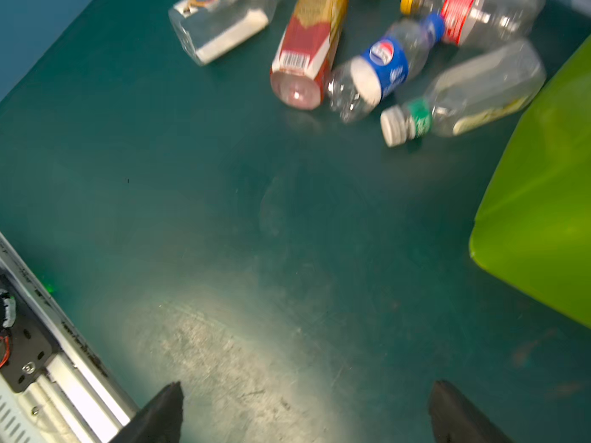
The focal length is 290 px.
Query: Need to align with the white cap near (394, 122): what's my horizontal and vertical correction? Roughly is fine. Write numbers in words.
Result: eleven centimetres to the right and five centimetres up
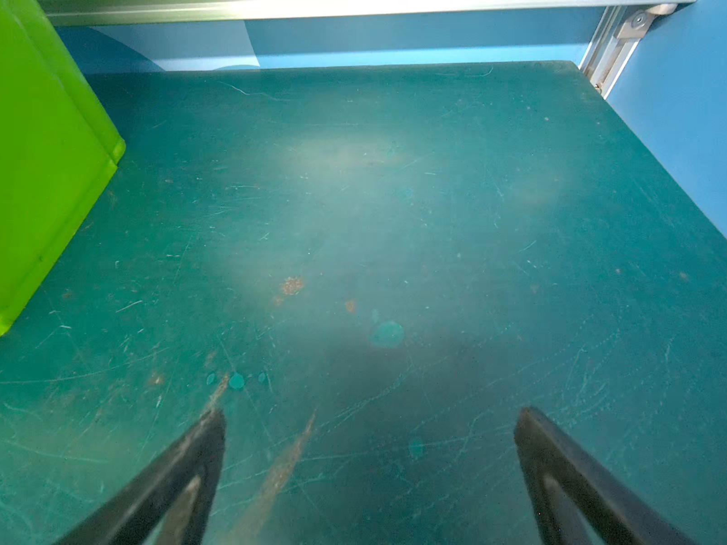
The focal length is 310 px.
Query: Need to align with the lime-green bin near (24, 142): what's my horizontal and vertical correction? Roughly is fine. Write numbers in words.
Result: twenty-one centimetres to the left and six centimetres up
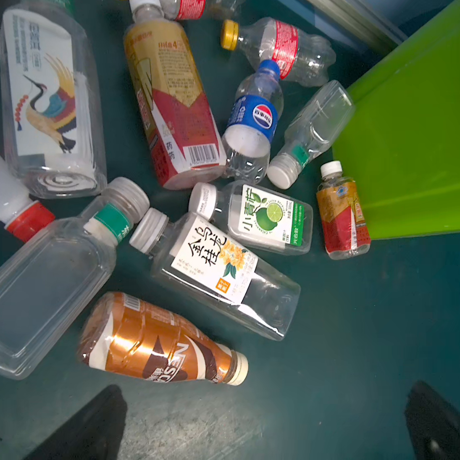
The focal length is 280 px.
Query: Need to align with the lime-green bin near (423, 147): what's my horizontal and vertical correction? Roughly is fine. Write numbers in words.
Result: nineteen centimetres to the right and one centimetre up
